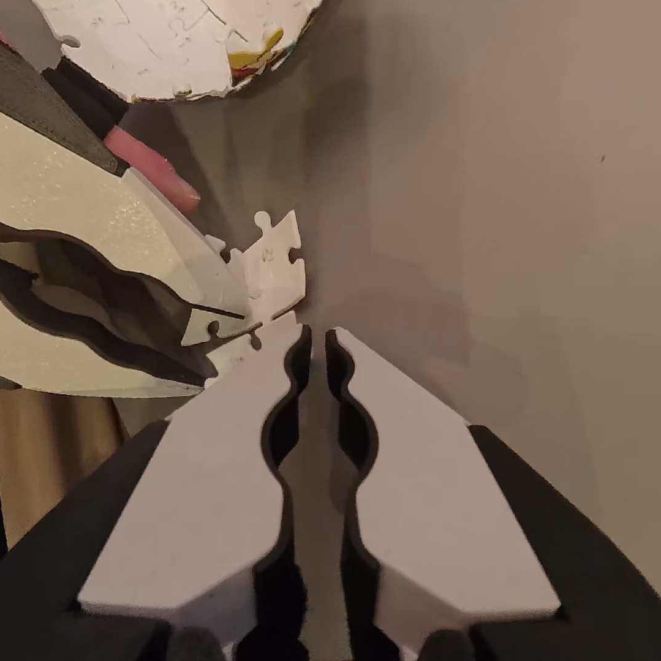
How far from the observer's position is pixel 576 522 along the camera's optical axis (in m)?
0.074

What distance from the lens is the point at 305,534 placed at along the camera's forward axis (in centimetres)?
15.3

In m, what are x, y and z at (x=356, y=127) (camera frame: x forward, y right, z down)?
(0.169, 0.008, -0.064)

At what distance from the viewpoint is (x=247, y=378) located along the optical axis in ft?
0.351

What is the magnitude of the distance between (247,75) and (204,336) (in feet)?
0.277

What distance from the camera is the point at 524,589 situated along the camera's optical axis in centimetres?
6.4

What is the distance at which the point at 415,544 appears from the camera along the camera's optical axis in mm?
69

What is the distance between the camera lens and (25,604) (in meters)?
0.059

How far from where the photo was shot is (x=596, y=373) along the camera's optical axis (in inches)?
4.96

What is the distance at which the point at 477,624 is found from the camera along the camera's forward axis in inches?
2.34

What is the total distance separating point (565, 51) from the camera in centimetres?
14.3

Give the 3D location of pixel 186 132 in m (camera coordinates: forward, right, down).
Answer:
(0.202, -0.057, -0.075)

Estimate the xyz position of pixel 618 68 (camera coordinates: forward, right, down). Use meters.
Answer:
(0.136, 0.074, -0.065)
